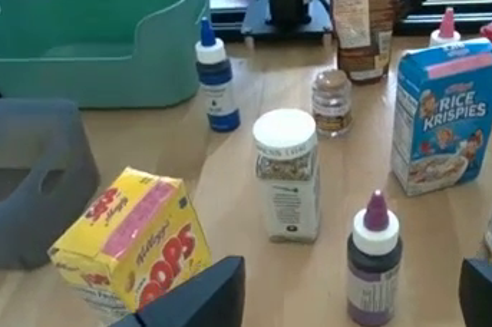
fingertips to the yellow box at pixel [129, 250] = 175 millimetres
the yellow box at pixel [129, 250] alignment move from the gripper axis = 106 millimetres to the left and 56 millimetres down
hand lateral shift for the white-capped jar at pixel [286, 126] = 27 millimetres to the left
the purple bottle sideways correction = 30 millimetres to the right
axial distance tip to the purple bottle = 154 millimetres
